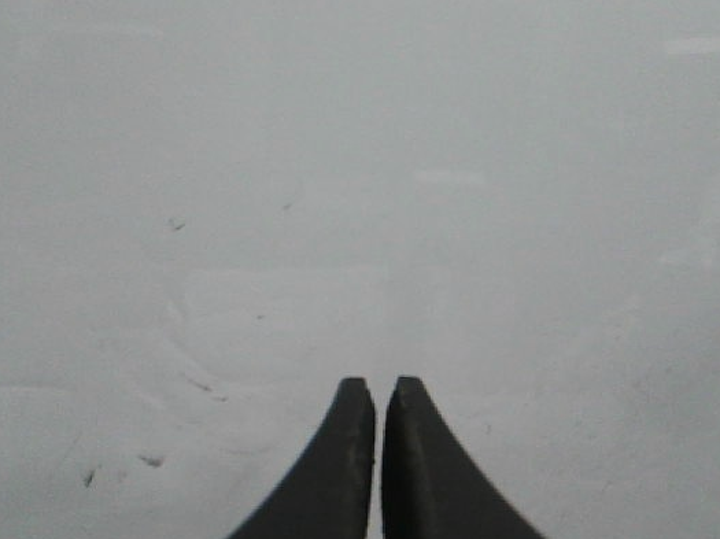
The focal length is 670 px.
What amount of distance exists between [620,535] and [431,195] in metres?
0.172

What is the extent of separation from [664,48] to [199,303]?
175mm

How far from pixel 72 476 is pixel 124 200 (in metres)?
0.082

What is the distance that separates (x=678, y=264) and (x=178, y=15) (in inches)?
7.66

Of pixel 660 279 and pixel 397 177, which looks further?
pixel 660 279

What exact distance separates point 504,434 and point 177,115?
158 mm

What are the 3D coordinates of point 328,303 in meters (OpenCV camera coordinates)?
(-0.010, 0.011, 0.214)

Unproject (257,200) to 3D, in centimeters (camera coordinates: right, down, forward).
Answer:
(-3.0, -2.0, 19.9)

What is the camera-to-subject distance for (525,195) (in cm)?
22.5

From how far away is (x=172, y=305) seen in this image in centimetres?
20.0

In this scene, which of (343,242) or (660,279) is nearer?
(343,242)

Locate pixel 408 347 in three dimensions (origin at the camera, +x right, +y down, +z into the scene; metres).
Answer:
(0.016, 0.026, 0.227)

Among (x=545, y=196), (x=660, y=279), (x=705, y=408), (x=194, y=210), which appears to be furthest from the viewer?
(x=705, y=408)

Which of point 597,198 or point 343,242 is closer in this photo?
point 343,242

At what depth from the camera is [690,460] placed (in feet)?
0.932

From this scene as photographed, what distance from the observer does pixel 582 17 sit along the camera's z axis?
8.41 inches

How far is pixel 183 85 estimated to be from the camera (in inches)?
7.30

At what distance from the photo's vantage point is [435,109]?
0.208 meters

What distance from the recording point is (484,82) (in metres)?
0.210

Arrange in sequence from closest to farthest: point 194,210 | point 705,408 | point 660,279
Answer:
1. point 194,210
2. point 660,279
3. point 705,408

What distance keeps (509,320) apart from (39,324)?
14.7 centimetres

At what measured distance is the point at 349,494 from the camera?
0.259ft

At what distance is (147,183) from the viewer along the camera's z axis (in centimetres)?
18.9
